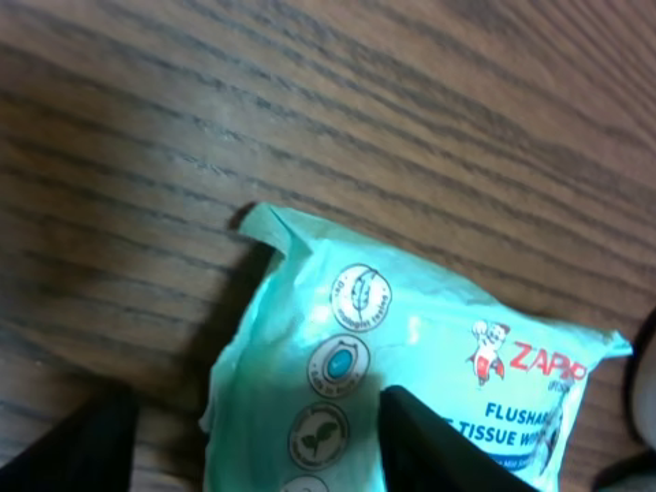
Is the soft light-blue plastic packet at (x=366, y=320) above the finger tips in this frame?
Yes.
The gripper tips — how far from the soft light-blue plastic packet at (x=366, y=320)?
Distance is 2.8 centimeters.
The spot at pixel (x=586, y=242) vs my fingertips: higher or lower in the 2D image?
The spot at pixel (x=586, y=242) is higher in the 2D image.
